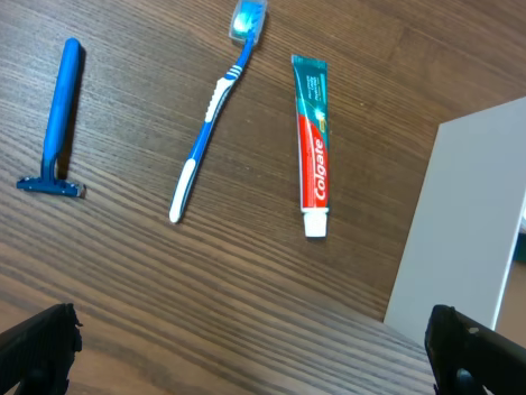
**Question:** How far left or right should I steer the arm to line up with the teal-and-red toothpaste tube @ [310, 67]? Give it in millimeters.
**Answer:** Something like 45 millimeters right.

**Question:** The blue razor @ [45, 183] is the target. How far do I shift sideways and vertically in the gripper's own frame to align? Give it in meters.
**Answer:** To center the blue razor @ [45, 183] on the tool axis, the gripper moves 0.145 meters left and 0.033 meters down.

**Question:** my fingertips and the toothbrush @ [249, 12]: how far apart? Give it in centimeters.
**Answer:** Estimated at 25.4 centimeters.

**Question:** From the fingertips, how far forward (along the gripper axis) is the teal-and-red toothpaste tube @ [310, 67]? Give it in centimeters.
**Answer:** The teal-and-red toothpaste tube @ [310, 67] is 23.5 centimeters ahead.

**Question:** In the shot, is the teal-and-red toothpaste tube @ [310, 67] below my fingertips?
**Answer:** No.

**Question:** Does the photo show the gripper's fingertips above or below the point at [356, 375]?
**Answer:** In the photo, the gripper's fingertips are above the point at [356, 375].

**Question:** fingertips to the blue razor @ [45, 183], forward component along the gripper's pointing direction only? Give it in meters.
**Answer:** Around 0.159 meters forward.

